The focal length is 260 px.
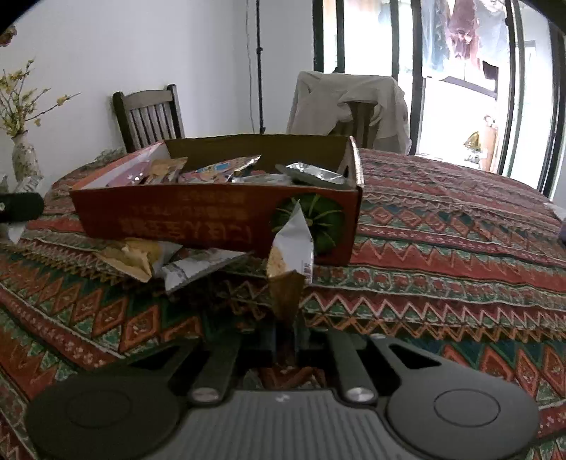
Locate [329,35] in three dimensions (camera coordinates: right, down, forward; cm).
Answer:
(33.0, -159.4, 139.0)

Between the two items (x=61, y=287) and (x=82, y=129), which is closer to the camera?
(x=61, y=287)

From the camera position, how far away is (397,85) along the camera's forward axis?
0.85 metres

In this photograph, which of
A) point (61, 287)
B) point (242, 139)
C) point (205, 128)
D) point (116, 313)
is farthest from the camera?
point (205, 128)

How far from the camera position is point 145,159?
0.37 metres

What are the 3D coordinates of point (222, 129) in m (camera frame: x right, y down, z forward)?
(-0.419, -0.858, 1.608)

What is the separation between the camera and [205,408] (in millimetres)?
49

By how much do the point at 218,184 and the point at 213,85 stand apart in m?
1.61

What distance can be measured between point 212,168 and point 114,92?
82.2 centimetres

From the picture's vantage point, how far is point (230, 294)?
19.7 centimetres

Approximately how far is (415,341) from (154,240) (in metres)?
0.25

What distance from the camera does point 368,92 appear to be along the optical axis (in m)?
0.90

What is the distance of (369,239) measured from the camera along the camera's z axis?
0.26 m

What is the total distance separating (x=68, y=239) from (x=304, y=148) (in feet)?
1.23

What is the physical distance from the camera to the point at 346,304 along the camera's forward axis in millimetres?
186

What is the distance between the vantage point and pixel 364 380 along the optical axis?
0.198ft

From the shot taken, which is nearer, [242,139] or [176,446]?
[176,446]
